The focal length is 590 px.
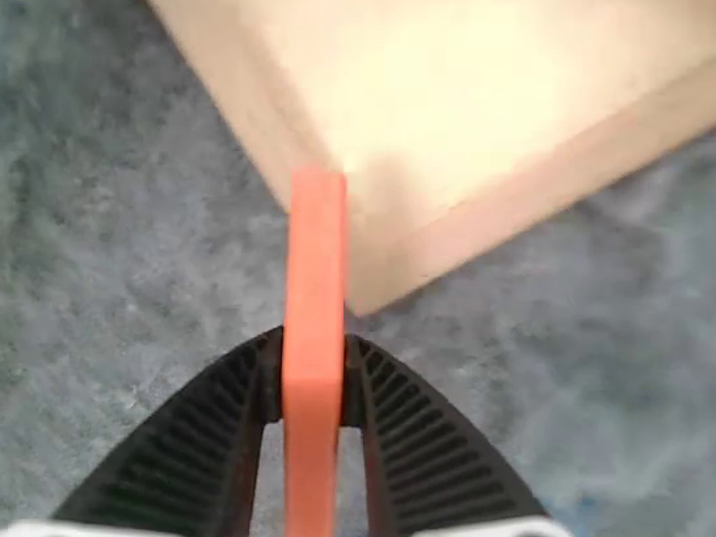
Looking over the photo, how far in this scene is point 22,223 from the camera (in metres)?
0.129

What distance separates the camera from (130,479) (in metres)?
0.084

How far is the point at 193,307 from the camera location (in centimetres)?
13.8

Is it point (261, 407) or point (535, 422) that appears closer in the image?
point (261, 407)

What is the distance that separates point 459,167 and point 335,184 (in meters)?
0.030

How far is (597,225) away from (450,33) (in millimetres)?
54

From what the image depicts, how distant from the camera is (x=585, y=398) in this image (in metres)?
0.152

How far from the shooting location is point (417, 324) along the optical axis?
14.2cm

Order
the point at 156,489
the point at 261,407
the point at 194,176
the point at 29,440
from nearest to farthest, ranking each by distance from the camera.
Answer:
the point at 156,489, the point at 261,407, the point at 194,176, the point at 29,440

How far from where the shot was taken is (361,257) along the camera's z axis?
0.424 feet

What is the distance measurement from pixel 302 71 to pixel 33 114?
56 millimetres

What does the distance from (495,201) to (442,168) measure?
14mm

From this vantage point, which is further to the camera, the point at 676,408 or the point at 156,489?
the point at 676,408

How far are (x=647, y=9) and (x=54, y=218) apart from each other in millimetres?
130

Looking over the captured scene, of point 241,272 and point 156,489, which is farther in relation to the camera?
point 241,272

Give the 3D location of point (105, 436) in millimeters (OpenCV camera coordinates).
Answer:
(-63, 42, 149)

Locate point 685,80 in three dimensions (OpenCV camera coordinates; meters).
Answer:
(0.068, -0.039, 0.122)

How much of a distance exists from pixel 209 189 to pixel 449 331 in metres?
0.065

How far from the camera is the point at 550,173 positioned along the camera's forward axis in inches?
5.07

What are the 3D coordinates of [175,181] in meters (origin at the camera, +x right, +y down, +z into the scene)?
(-0.039, -0.019, 0.127)

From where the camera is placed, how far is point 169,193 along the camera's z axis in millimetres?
128

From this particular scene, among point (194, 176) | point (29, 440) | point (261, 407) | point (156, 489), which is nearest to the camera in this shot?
point (156, 489)

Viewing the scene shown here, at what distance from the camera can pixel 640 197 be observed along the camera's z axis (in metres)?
0.132
